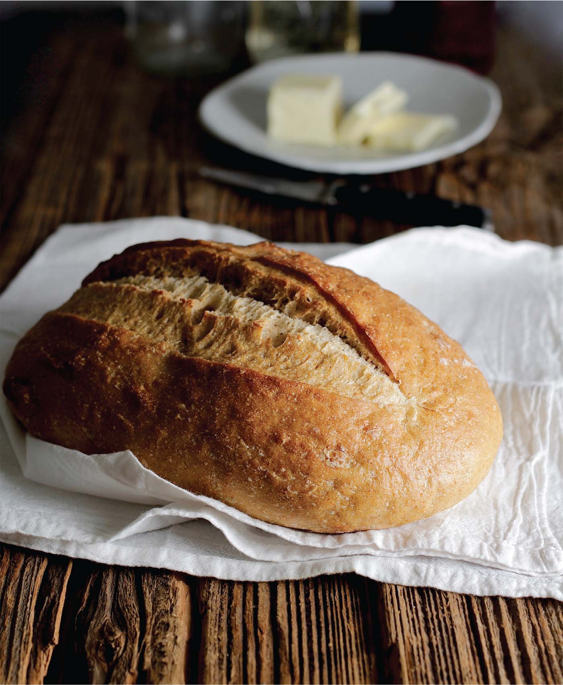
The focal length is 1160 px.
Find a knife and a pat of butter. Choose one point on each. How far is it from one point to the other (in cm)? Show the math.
Knife: pixel (361, 199), depth ≈ 70.5 cm
Pat of butter: pixel (409, 131), depth ≈ 74.5 cm
Offset in the image plane ≈ 5.9 cm
Depth offset = 74.5 - 70.5 = 4.0 cm
Straight-line distance = √(offset in the image plane² + depth offset²) = √(5.9² + 4.0²) = 7.1 cm
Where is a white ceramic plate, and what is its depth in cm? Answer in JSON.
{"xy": [357, 79], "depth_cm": 83.2}
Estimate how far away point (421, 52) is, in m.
0.867
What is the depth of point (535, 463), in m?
0.535
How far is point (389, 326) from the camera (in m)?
0.526
